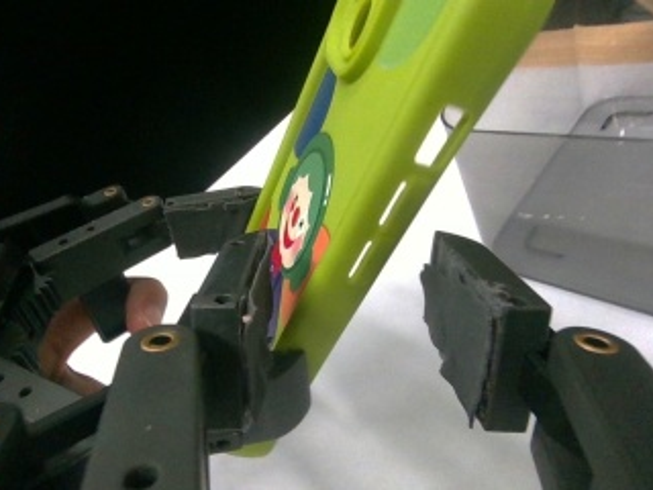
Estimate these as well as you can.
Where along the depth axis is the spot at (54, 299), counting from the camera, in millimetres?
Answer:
141
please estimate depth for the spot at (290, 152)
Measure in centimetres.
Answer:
14
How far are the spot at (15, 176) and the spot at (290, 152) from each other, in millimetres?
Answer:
857
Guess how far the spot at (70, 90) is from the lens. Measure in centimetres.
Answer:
80
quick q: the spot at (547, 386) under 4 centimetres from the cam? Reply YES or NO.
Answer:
NO
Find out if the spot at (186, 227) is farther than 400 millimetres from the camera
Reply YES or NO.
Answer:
NO
